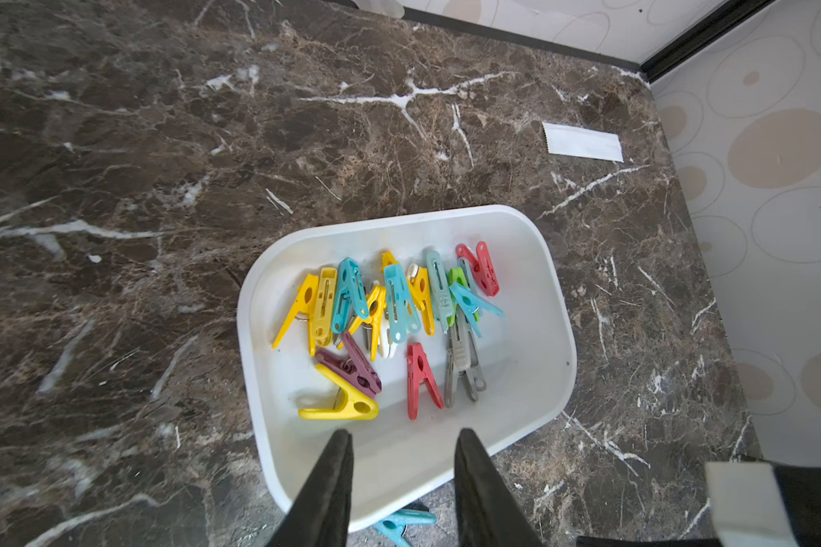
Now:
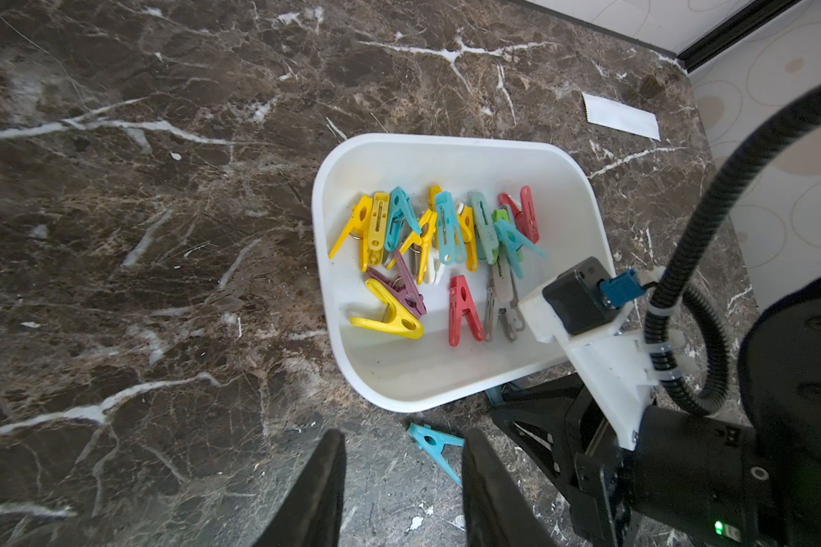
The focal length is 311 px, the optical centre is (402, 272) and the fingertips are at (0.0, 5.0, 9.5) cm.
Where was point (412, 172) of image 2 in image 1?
[360, 244]
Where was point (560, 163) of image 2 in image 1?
[512, 220]
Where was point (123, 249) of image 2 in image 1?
[37, 374]
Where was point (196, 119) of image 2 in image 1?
[117, 212]
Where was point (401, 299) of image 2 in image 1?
[353, 380]
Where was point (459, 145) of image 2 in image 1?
[402, 225]
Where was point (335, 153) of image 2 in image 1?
[268, 253]
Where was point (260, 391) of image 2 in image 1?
[204, 502]
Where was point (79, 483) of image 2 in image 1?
out of view
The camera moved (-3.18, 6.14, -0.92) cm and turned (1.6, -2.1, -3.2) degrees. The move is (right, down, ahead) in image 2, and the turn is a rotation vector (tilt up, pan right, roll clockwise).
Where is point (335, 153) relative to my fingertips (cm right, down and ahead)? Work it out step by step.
Match in image 1: (268, 253)
Lens distortion: small
With the camera's turn undone = (268, 253) rotated by (-1.6, 2.1, 3.2) degrees = (283, 255)
Shift in y = 255 − 153 = 102 px
Pixels from centre = 255 − 272 = -17 px
Depth = (focal length × move down − pixels from centre × move ahead) ÷ shift = (311 × 6.14 − (-17) × (-0.92)) ÷ 102 = (1909.54 − 15.64) ÷ 102 = 1893.9 ÷ 102 = 18.6 cm
Right of the camera ≈ -3.9 cm
Down from the camera ≈ -6.7 cm
From the fingertips = (right, down, depth) − fingertips = (-3.9, -6.7, 18.6) − (0.0, 5.0, 9.5) = (-3.9, -11.7, 9.1) cm
Between the fingers? no
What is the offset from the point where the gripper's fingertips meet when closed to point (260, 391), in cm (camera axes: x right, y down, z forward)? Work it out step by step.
Match in image 1: (204, 502)
Lens distortion: small
With the camera's turn undone = (204, 502) rotated by (-1.6, 2.1, 3.2) degrees = (203, 499)
Shift in y = 499 − 391 = 108 px
Pixels from centre = 499 − 272 = 227 px
Depth = (focal length × move down − pixels from centre × move ahead) ÷ shift = (311 × 6.14 − 227 × (-0.92)) ÷ 108 = (1909.54 − (-208.84)) ÷ 108 = 2118.38 ÷ 108 = 19.6 cm
Right of the camera ≈ -8.9 cm
Down from the camera ≈ 7.0 cm
From the fingertips = (right, down, depth) − fingertips = (-8.9, 7.0, 19.6) − (0.0, 5.0, 9.5) = (-8.9, 2.0, 10.1) cm
Between the fingers? no
